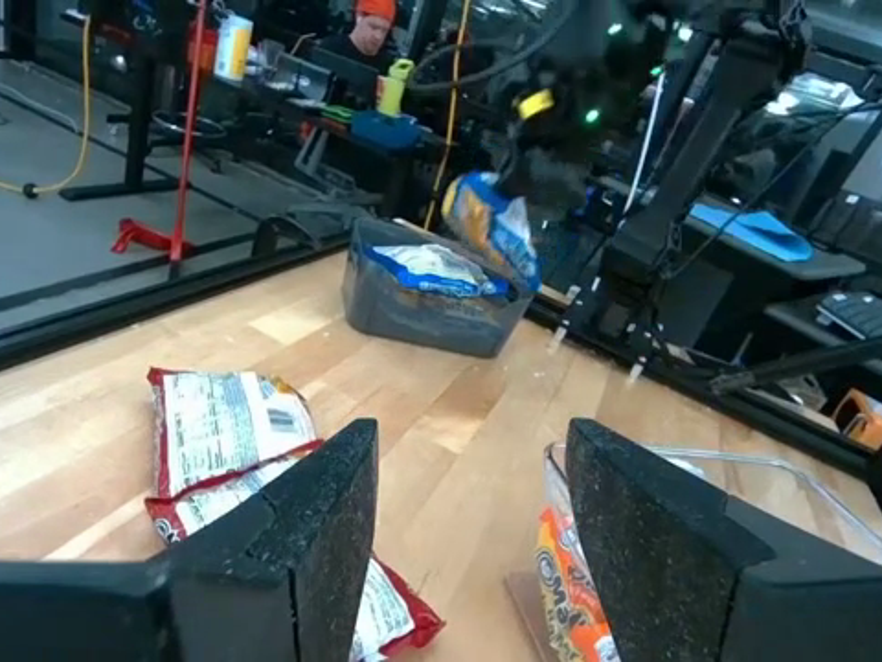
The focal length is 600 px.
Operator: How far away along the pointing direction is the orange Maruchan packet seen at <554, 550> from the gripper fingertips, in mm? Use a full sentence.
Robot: Counting only the direction the gripper points, the orange Maruchan packet seen at <554, 550> is ahead of the jaw tips by 177mm.
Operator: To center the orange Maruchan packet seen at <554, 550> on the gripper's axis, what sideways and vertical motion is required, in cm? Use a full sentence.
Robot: The in-plane displacement from the gripper axis to the orange Maruchan packet seen at <554, 550> amounts to 6.7cm right and 17.2cm down.
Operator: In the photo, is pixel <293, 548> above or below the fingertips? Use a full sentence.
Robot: Pixel <293, 548> appears below the fingertips in the photo.
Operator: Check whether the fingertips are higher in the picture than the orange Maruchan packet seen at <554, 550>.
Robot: Yes.
